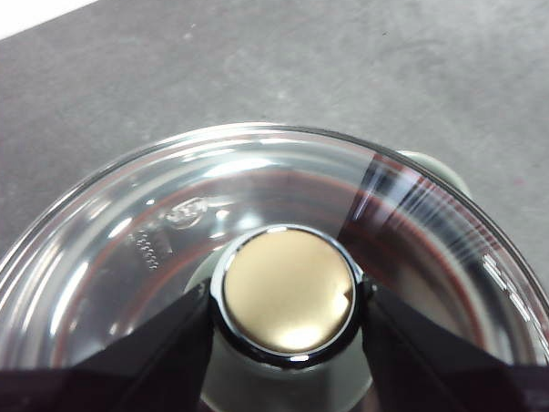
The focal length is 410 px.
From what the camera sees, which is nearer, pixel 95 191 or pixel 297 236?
pixel 297 236

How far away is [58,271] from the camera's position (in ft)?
0.587

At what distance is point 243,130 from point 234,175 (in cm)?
2.4

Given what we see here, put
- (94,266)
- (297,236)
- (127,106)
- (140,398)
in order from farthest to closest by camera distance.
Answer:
1. (127,106)
2. (94,266)
3. (297,236)
4. (140,398)

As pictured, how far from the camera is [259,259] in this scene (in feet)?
0.389

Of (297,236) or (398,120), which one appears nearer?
(297,236)

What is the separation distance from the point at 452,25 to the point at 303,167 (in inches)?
18.73

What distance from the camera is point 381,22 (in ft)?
1.830

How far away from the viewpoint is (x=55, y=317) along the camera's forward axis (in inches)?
6.90

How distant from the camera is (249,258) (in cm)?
11.9

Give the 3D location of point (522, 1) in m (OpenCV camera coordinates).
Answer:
(0.370, -0.306, 0.608)

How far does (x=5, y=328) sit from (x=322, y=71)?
0.424 meters

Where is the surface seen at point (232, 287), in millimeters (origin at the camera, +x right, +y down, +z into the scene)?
(-11, 22, 114)

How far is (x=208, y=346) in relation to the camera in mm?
116

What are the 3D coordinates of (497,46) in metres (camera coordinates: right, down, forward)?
(0.296, -0.211, 0.543)

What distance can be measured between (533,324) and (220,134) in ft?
0.544

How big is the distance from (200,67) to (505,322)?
16.40 inches

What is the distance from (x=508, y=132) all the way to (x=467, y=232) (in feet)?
1.104

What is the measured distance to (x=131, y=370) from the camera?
0.256 ft

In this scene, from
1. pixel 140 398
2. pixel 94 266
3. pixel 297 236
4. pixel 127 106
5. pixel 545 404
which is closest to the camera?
pixel 545 404

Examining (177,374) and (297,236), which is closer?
(177,374)

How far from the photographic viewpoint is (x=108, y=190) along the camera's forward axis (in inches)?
7.70

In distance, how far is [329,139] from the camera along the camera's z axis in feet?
0.708
